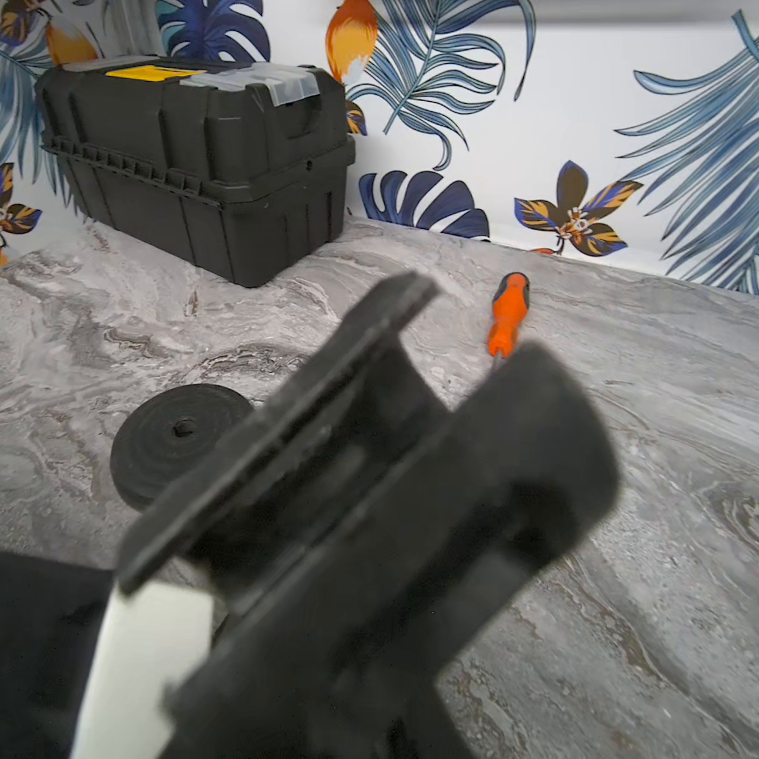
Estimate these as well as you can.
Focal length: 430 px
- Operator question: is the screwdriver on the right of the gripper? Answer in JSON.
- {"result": true}
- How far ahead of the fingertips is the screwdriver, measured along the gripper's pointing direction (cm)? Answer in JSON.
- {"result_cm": 33}
